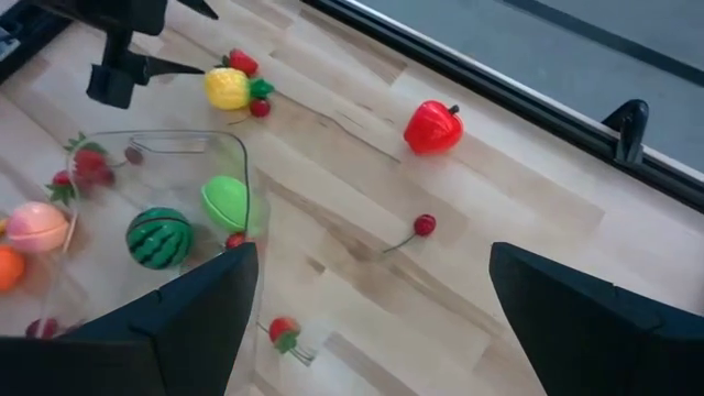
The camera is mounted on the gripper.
Sweeping your eyes across this photo in one direction, from which side, right or left, should you start so that the red pepper-like fruit at pixel (433, 132) is seen before the strawberry at pixel (284, 328)?
Answer: right
Suppose I rotate this shot 90° clockwise to make it portrait. Will the small red cherry at pixel (260, 108) sit higher or lower in the frame than the red pepper-like fruit at pixel (433, 132)?
Answer: higher
Should a stitched panorama frame go on the right or left edge to reveal more space on the side of the gripper opposite the small red cherry at pixel (260, 108)?
Answer: right
